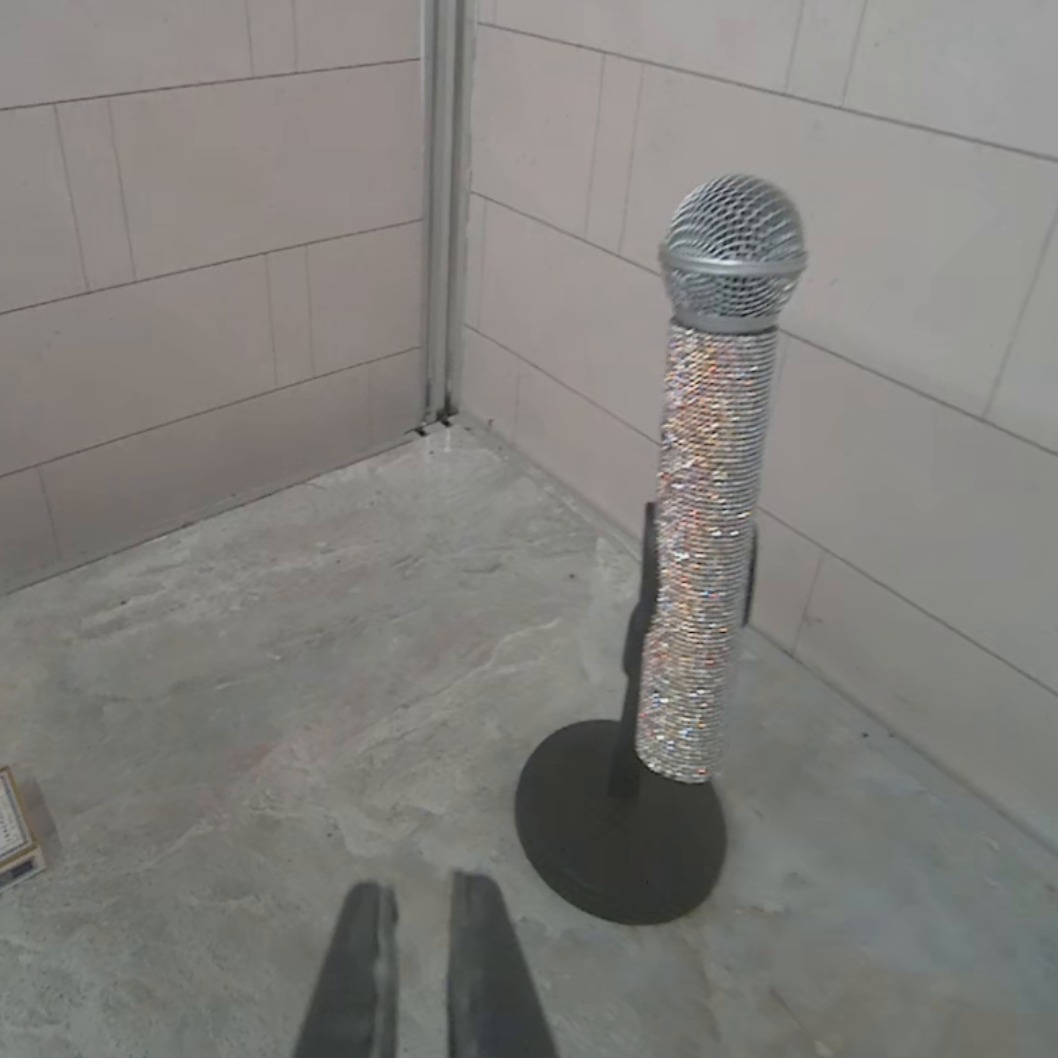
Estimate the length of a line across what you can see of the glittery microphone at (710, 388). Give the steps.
True span ~ 23.4 cm
Opposite edges: (646, 764), (747, 176)
Span in the image = sqrt((747 - 646)**2 + (764 - 176)**2) = 597 px
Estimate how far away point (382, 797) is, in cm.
52.5
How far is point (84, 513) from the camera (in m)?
0.764
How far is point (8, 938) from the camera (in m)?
0.461
